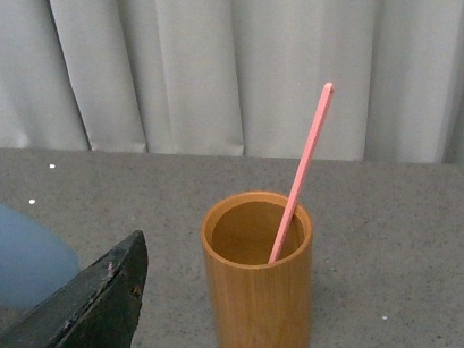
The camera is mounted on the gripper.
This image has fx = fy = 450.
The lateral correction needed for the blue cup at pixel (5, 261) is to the left.
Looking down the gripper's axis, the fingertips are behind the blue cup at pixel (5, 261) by 161 millimetres.
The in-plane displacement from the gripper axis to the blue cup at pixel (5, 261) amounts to 212 millimetres left and 168 millimetres down.
